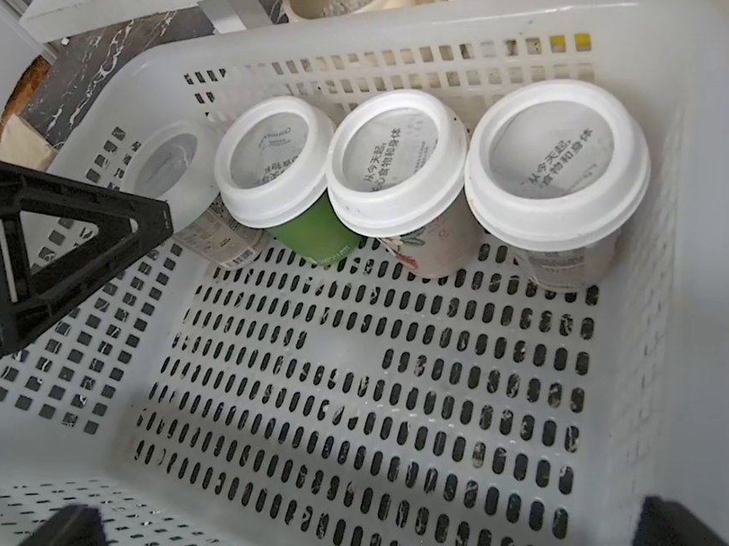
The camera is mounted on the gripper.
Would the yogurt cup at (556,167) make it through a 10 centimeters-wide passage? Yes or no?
yes
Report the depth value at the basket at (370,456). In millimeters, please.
Estimated at 276 millimeters.
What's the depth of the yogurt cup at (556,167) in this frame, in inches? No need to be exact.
The depth is 9 inches.
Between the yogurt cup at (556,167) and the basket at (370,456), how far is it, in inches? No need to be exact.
My estimate is 6 inches.
